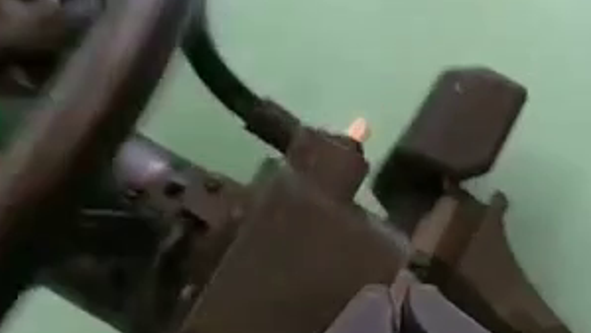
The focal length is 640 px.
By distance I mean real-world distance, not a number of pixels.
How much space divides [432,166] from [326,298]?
2.86 inches

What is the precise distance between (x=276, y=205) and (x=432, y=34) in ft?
0.48

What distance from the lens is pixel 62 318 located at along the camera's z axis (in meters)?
0.26

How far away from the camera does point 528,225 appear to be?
0.21m

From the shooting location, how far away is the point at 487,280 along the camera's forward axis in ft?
0.62

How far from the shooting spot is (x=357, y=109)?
259mm

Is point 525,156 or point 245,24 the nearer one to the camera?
point 525,156

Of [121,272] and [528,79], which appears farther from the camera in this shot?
[528,79]

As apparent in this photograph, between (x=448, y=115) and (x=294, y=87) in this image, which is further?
(x=294, y=87)

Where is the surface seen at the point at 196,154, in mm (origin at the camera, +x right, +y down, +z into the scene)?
(-41, -5, 277)

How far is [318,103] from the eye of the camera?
0.27m

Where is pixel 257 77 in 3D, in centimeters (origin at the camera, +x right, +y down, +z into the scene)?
(-1.6, -3.8, 28.3)

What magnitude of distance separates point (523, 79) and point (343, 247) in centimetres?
13.2

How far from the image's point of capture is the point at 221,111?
0.929 feet

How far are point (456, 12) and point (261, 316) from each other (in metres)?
0.17

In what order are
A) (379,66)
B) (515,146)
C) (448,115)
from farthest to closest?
(379,66) > (515,146) > (448,115)

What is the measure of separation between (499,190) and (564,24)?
75mm

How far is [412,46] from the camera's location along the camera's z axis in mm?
265

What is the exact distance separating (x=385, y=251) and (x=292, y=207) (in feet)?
0.08

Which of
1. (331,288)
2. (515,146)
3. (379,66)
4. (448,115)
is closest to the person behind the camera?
(331,288)

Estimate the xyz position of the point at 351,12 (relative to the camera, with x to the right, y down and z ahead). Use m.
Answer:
(0.025, -0.067, 0.283)

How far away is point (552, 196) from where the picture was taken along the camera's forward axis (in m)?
0.22

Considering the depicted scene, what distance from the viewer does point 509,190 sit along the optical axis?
0.732ft
